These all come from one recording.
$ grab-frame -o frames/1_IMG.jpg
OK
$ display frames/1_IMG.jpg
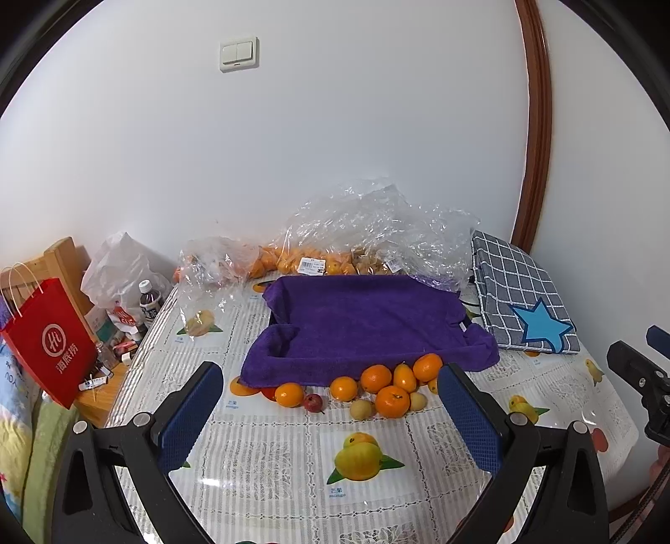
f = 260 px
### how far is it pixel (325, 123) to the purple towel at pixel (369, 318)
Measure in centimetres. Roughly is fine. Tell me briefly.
It's about 43 cm.

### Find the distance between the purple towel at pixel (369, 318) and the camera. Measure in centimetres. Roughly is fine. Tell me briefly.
Close to 44 cm.

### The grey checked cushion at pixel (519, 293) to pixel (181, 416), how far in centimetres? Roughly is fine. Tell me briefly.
61 cm or so.

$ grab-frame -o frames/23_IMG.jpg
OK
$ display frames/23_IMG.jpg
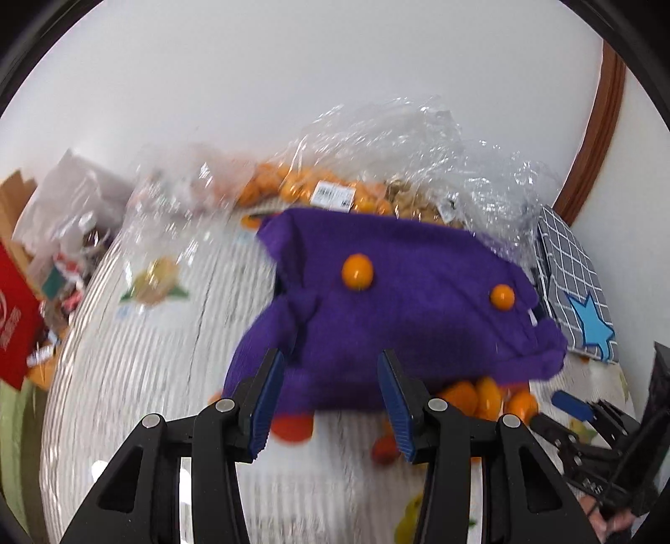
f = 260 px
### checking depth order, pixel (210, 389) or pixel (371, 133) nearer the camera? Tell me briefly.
Pretty sure it's pixel (210, 389).

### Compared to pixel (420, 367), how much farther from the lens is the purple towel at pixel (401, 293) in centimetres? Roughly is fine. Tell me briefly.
Something like 6 cm.

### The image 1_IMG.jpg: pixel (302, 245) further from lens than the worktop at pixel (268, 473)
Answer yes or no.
Yes.

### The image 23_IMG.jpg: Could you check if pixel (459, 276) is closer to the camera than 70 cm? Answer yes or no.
Yes.

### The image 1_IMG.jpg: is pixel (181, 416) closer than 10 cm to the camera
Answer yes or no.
Yes.

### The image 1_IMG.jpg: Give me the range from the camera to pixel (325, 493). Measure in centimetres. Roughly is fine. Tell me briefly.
Its depth is about 21 cm.

